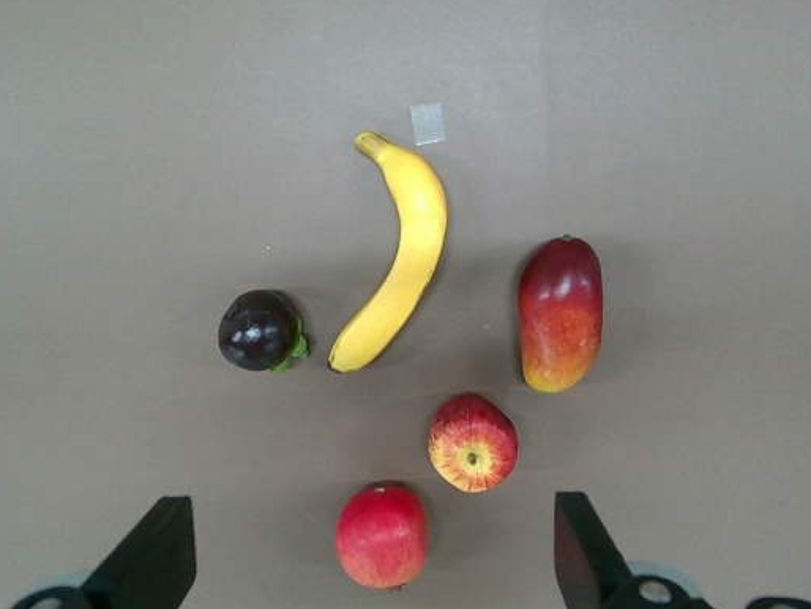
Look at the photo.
If you slide a sheet of paper up over the printed photo from its bottom edge, which of the banana or the red apple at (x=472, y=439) gets hidden first?

the red apple

Could a small rightward step, from the camera's view, help line the gripper up with the red apple?

yes

If the gripper must move away from the red apple, should it shift right or left in this view?

left

